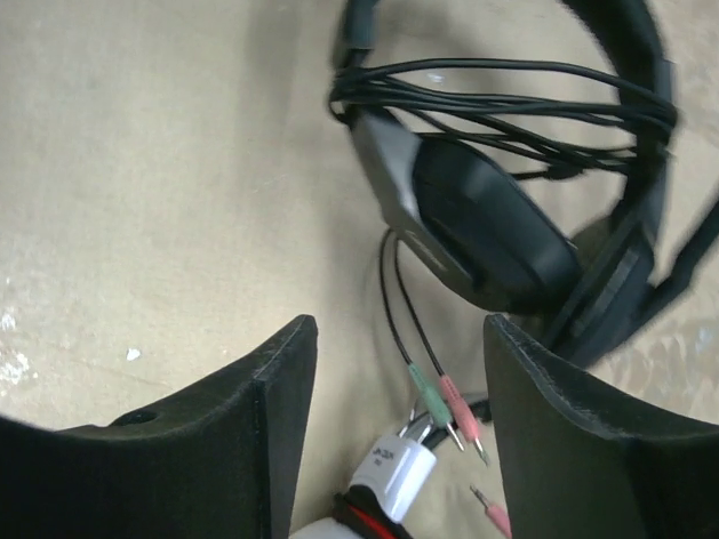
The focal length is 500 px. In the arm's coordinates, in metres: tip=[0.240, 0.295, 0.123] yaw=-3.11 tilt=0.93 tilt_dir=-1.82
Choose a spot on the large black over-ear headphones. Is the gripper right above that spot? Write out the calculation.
Large black over-ear headphones: pixel (572, 288)
Going straight down, the gripper lands at: (321, 298)
Error right in the image: about 0.077 m
Error up in the image: about 0.009 m
Image right, in the arm's axes = (cos(yaw), sin(yaw)) = (cos(-3.11), sin(-3.11)) = (-1.000, -0.032)
Image up, in the arm's axes = (-sin(yaw), cos(yaw)) = (0.032, -1.000)
Move = error right * image right + error up * image up = 0.077 * (-1.000, -0.032) + 0.009 * (0.032, -1.000) = (-0.077, -0.011) m
Target = tip + move = (0.240, 0.295) + (-0.077, -0.011) = (0.163, 0.284) m
Length of the move = sqrt((-0.077)^2 + (-0.011)^2) = 0.078 m
Lined up (within 0.02 m)? 0.078 >= 0.02, so no
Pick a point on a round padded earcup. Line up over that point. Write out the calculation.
Round padded earcup: pixel (485, 219)
Going straight down, the gripper lands at: (321, 298)
Error right in the image: about 0.040 m
Error up in the image: about 0.034 m
Image right, in the arm's axes = (cos(yaw), sin(yaw)) = (cos(-3.11), sin(-3.11)) = (-1.000, -0.032)
Image up, in the arm's axes = (-sin(yaw), cos(yaw)) = (0.032, -1.000)
Move = error right * image right + error up * image up = 0.040 * (-1.000, -0.032) + 0.034 * (0.032, -1.000) = (-0.039, -0.035) m
Target = tip + move = (0.240, 0.295) + (-0.039, -0.035) = (0.201, 0.260) m
Length of the move = sqrt((-0.039)^2 + (-0.035)^2) = 0.052 m
Lined up before moving (within 0.02 m)? 0.052 >= 0.02, so no
